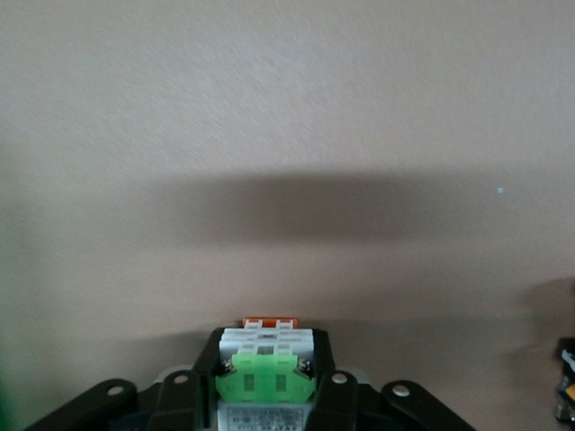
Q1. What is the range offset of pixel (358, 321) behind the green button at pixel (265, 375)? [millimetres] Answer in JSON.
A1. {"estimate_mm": 24}

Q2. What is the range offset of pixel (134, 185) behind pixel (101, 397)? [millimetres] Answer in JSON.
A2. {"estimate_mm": 43}

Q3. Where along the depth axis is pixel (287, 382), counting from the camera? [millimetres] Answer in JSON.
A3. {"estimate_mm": 136}

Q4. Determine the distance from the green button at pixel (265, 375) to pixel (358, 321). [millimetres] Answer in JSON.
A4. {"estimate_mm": 50}

